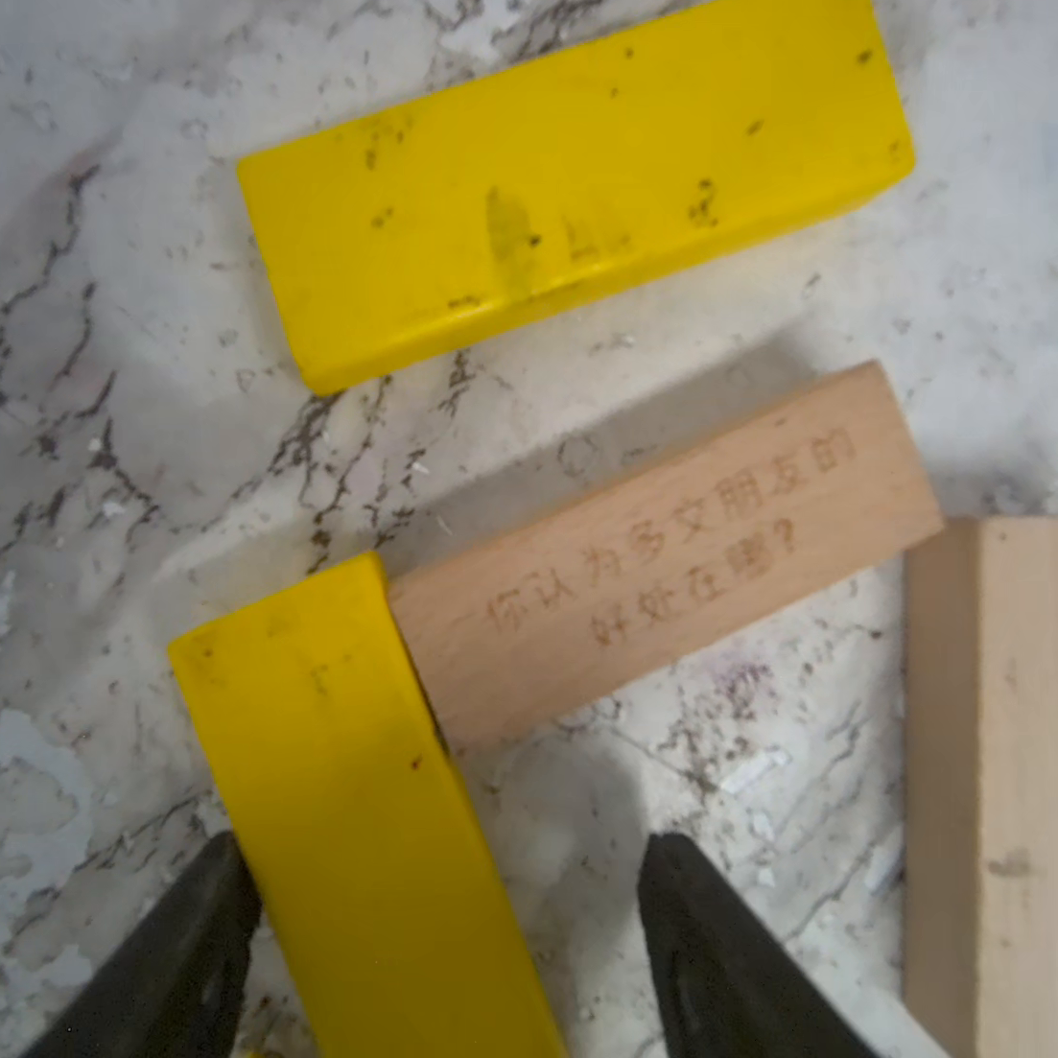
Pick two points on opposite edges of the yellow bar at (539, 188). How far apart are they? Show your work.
True size ≈ 8.9 cm
Endpoints: (271, 280), (889, 69)
Size in pixels = √((889 − 271)² + (280 − 69)²) = 653 px
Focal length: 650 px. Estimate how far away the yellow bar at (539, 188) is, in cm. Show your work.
Distance from the camera = focal length × true size / size in pixels = 650 × 8.9 / 653 = 8.9 cm
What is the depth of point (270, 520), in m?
0.102
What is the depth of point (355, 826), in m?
0.081
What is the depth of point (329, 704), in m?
0.081
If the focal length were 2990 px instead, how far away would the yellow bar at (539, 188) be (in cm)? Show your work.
Distance from the camera = focal length × true size / size in pixels = 2990 × 8.9 / 653 = 40.8 cm
